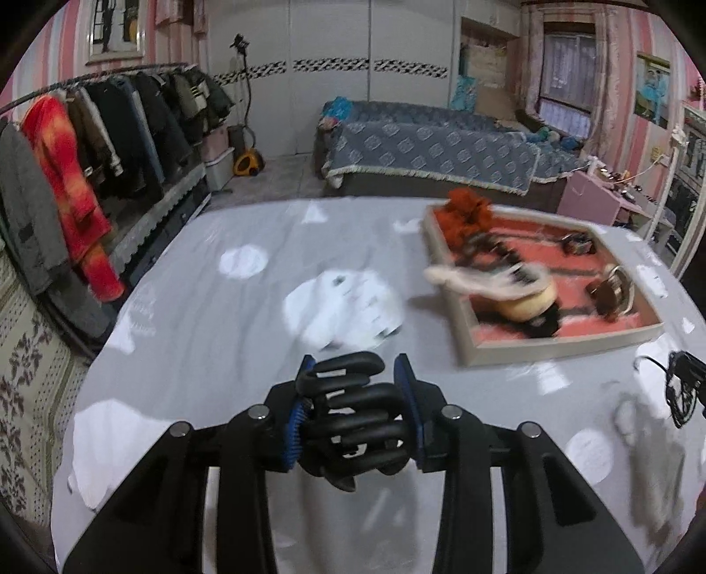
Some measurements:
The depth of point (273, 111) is 2.670 m.
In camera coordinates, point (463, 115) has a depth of 2.531 m.
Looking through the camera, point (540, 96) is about 2.138 m away.
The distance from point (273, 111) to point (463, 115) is 2.265 m.
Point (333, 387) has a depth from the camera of 0.085 m.
